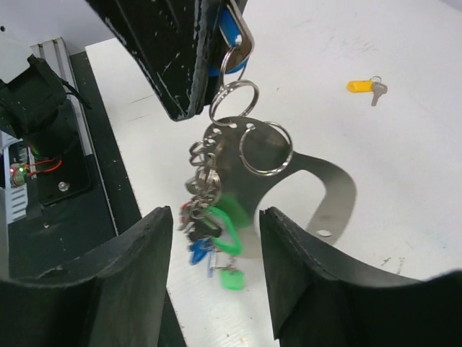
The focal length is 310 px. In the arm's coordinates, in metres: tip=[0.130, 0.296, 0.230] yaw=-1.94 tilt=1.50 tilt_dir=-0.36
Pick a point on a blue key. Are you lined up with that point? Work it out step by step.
Blue key: at (233, 35)
Where the gripper would land, going straight down: (235, 314)
Gap right in the picture ≈ 0.014 m
Gap up in the picture ≈ 0.026 m
Picture right, in the arm's axes = (cos(yaw), sin(yaw)) = (cos(-1.94), sin(-1.94)) = (-0.361, -0.933)
Picture up, in the arm's axes = (-sin(yaw), cos(yaw)) = (0.933, -0.361)
Move = gap right × picture right + gap up × picture up = 0.014 × (-0.361, -0.933) + 0.026 × (0.933, -0.361) = (0.019, -0.022) m
Target = tip + move = (0.130, 0.296) + (0.019, -0.022) = (0.149, 0.274) m
Distance to move = √(0.019² + (-0.022)²) = 0.029 m
Lined up (within 0.02 m)? 0.029 ≥ 0.02, so no
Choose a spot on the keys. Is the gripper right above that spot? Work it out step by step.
Keys: at (204, 217)
Where the gripper would land, going straight down: (235, 314)
Gap right in the picture ≈ -0.008 m
Gap up in the picture ≈ 0.013 m
Picture right, in the arm's axes = (cos(yaw), sin(yaw)) = (cos(-1.94), sin(-1.94)) = (-0.361, -0.933)
Picture up, in the arm's axes = (-sin(yaw), cos(yaw)) = (0.933, -0.361)
Move = gap right × picture right + gap up × picture up = -0.008 × (-0.361, -0.933) + 0.013 × (0.933, -0.361) = (0.015, 0.003) m
Target = tip + move = (0.130, 0.296) + (0.015, 0.003) = (0.145, 0.299) m
Distance to move = √(0.015² + 0.003²) = 0.015 m
Lined up (within 0.02 m)? 0.015 < 0.02, so yes
